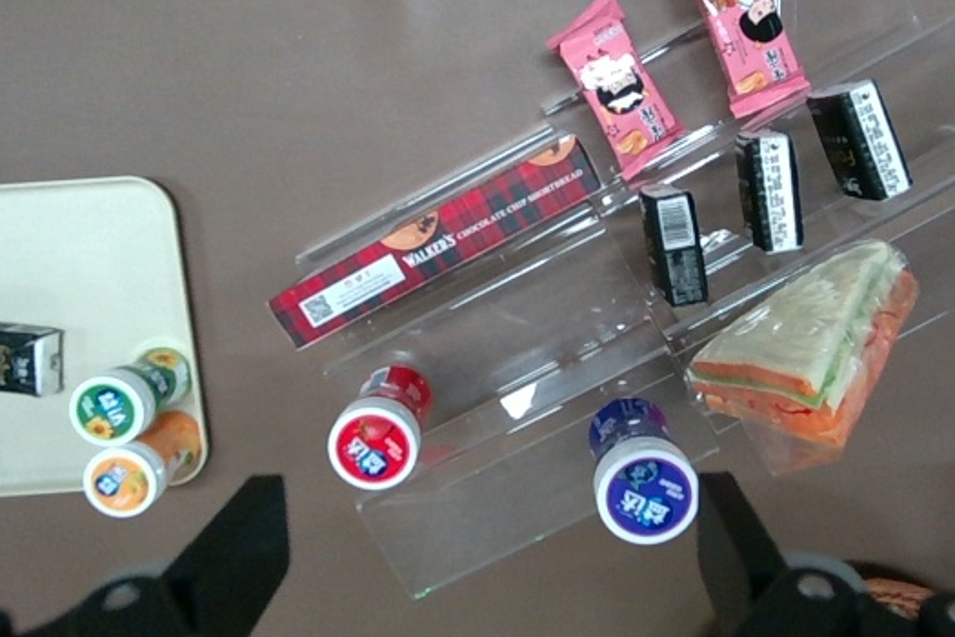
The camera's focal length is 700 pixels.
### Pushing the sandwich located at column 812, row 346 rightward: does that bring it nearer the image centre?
No.

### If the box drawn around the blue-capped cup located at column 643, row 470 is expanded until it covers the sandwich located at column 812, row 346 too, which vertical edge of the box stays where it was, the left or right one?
Left.

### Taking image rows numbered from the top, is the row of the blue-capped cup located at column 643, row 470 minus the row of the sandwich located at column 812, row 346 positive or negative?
Positive.

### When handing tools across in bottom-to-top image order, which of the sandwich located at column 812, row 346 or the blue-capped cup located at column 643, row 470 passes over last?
The sandwich.

